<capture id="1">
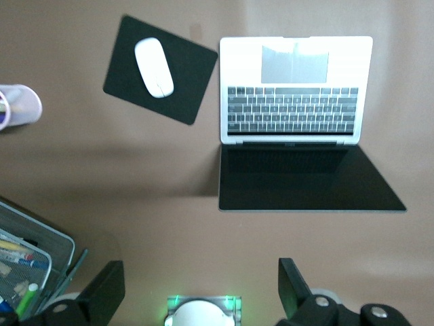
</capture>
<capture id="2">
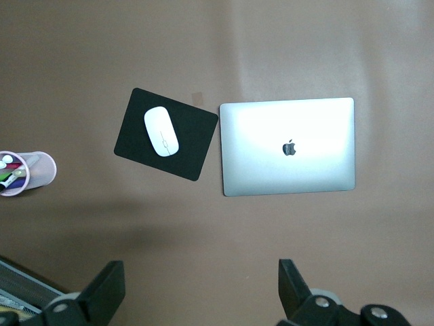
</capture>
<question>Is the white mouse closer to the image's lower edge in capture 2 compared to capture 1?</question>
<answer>yes</answer>
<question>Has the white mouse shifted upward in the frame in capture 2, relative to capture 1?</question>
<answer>no</answer>
